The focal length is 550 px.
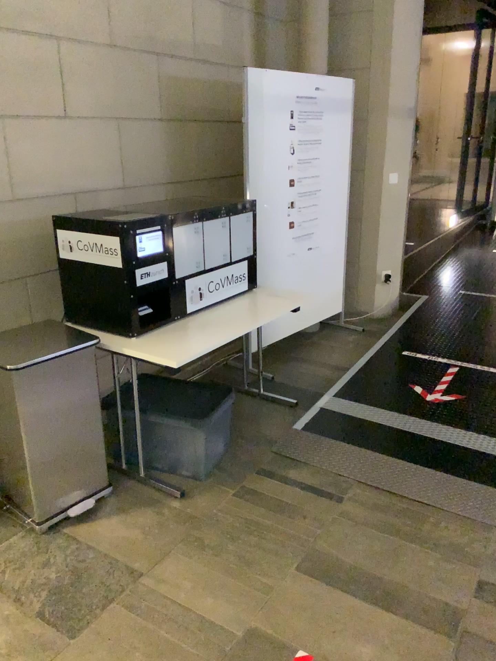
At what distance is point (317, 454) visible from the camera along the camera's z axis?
9.22ft

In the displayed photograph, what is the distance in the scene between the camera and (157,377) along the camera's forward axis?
9.28 feet

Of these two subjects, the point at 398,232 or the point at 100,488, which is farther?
the point at 398,232

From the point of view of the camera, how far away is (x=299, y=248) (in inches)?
157

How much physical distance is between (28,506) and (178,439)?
27.7 inches

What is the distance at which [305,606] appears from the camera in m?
1.90

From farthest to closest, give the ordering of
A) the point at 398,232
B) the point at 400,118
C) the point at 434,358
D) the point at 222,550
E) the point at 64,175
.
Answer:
1. the point at 398,232
2. the point at 400,118
3. the point at 434,358
4. the point at 64,175
5. the point at 222,550

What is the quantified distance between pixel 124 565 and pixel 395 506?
3.83 ft

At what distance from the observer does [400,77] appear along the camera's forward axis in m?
4.31

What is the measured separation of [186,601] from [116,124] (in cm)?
258

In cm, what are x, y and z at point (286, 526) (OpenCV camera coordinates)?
(17, 85, 230)

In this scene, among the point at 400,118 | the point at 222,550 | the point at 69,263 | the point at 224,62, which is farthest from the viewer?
the point at 400,118

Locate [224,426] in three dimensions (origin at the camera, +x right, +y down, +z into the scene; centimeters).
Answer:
(-11, 53, 281)

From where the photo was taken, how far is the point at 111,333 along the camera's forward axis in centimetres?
250

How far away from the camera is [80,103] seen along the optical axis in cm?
299

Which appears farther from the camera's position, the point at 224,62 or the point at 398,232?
the point at 398,232

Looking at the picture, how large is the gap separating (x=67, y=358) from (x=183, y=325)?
612 mm

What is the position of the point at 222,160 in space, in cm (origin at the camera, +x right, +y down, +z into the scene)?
(-19, -126, 425)

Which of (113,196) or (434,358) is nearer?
(113,196)

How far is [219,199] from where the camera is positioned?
4.28 meters

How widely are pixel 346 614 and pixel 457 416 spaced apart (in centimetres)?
155

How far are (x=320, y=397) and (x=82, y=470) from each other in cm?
149

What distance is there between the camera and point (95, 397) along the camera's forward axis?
2357mm
